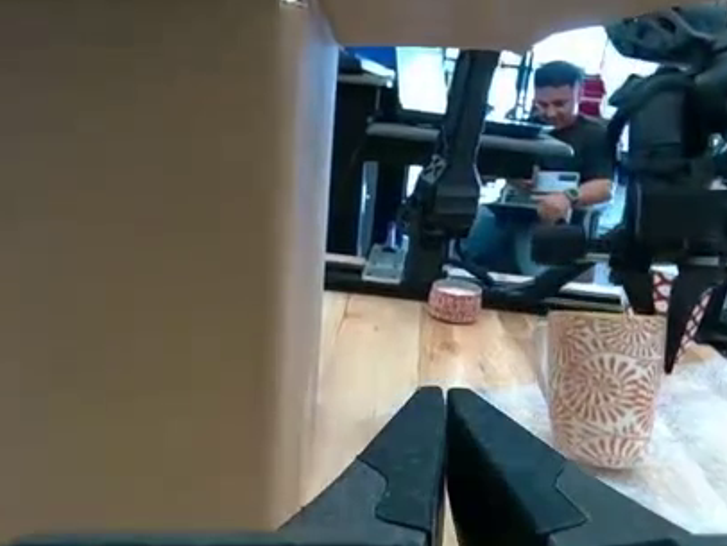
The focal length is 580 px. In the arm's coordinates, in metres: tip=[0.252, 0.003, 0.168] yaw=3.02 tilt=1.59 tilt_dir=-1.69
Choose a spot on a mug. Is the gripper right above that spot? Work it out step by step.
Mug: at (606, 383)
Spot straight below the gripper: below the image
Error right in the image ≈ 0.144 m
Error up in the image ≈ 0.266 m
Image right, in the arm's axes = (cos(yaw), sin(yaw)) = (cos(3.02), sin(3.02)) = (-0.993, 0.121)
Image up, in the arm's axes = (-sin(yaw), cos(yaw)) = (-0.121, -0.993)
Move = error right · image right + error up · image up = 0.144 · (-0.993, 0.121) + 0.266 · (-0.121, -0.993) = (-0.175, -0.247) m
Target = tip + move = (0.252, 0.003) + (-0.175, -0.247) = (0.077, -0.244) m
Length of the move = √((-0.175)² + (-0.247)²) = 0.303 m
Lined up (within 0.02 m)? 0.303 ≥ 0.02, so no
